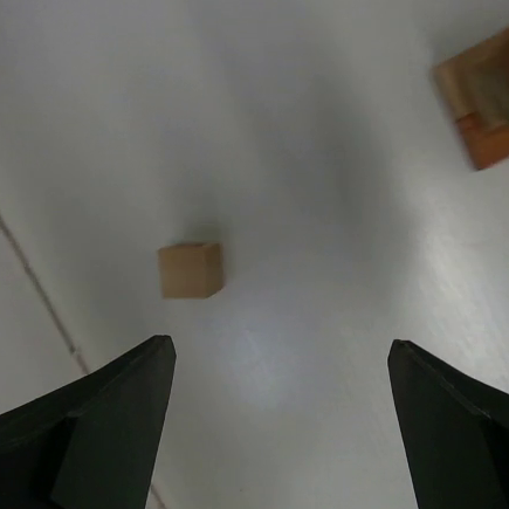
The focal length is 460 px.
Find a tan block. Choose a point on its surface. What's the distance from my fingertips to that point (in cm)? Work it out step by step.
Where the fingertips would meet: at (277, 353), depth ≈ 14.9 cm
Tan block: at (190, 268), depth ≈ 27.2 cm
Ahead = object depth − fingertip depth = 27.2 − 14.9 = 12.3 cm
Right of the fingertips ≈ -5.4 cm
Down from the fingertips ≈ -3.2 cm
Distance = √(ahead² + right² + down²) = √(12.3² + (-5.4)² + (-3.2)²) = 13.8 cm
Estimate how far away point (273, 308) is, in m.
0.296
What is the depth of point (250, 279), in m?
0.296
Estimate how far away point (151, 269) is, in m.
0.307
